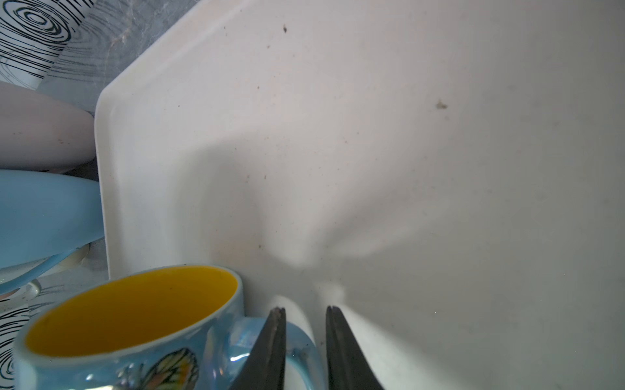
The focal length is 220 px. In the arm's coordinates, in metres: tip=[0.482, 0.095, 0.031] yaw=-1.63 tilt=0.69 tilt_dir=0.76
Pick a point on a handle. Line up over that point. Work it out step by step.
Handle: pixel (302, 354)
Spot straight below the gripper: (320, 301)
Gap right in the image ≈ -0.003 m
Gap up in the image ≈ -0.018 m
Image right, in the arm's axes = (cos(yaw), sin(yaw)) = (cos(-1.63), sin(-1.63)) = (-0.059, -0.998)
Image up, in the arm's axes = (-sin(yaw), cos(yaw)) = (0.998, -0.059)
Move = gap right * image right + gap up * image up = -0.003 * (-0.059, -0.998) + (-0.018) * (0.998, -0.059) = (-0.018, 0.004) m
Goal = tip + move = (0.482, 0.095) + (-0.018, 0.004) = (0.464, 0.099) m
Distance to move = sqrt((-0.018)^2 + 0.004^2) = 0.018 m
Lined up before the move (within 0.02 m)? 0.018 < 0.02, so yes
